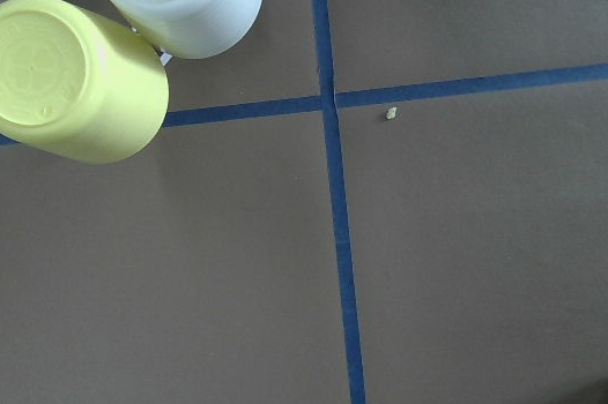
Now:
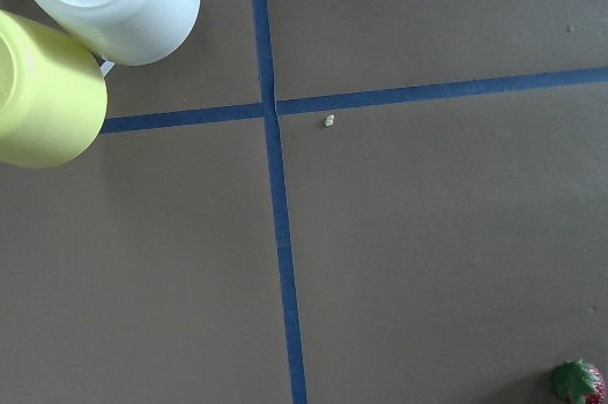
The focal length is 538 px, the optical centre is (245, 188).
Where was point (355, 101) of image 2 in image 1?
[418, 92]
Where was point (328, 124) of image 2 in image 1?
[390, 116]
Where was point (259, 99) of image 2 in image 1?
[318, 92]
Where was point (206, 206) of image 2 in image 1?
[263, 201]
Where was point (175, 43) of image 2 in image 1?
[238, 35]
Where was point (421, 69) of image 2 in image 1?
[489, 59]
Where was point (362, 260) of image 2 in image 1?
[424, 258]
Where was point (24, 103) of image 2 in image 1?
[95, 98]
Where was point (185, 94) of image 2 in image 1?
[242, 87]
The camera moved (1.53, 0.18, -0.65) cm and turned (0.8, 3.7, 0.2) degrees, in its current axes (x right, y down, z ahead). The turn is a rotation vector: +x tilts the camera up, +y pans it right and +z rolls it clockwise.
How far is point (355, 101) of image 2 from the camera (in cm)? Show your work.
Same point in image 1: (418, 92)
Lens distortion: small
Corrected for the turn = (418, 92) rotated by (-0.8, -3.7, -0.2) degrees = (380, 101)
Parallax in x = 380 - 355 = 25 px
Pixels from centre = 380 - 245 = 135 px
Depth = (focal length * move right - pixels from centre * move ahead) / parallax = (538 * 1.53 - 135 * (-0.65)) / 25 = (823.14 - (-87.75)) / 25 = 910.89 / 25 = 36.4 cm
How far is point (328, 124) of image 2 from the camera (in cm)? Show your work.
Same point in image 1: (390, 116)
Lens distortion: small
Corrected for the turn = (390, 116) rotated by (-0.8, -3.7, -0.2) degrees = (353, 124)
Parallax in x = 353 - 328 = 25 px
Pixels from centre = 353 - 245 = 108 px
Depth = (focal length * move right - pixels from centre * move ahead) / parallax = (538 * 1.53 - 108 * (-0.65)) / 25 = (823.14 - (-70.2)) / 25 = 893.34 / 25 = 35.7 cm
